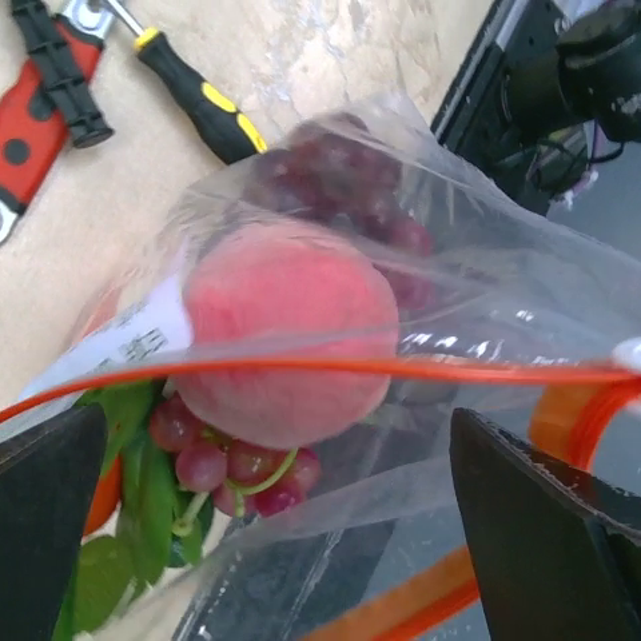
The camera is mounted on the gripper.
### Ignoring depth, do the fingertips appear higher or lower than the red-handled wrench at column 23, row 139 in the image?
lower

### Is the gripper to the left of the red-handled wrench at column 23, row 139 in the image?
no

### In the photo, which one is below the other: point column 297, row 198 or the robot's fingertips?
the robot's fingertips

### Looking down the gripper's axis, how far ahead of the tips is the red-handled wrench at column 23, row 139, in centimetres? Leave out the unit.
19.3

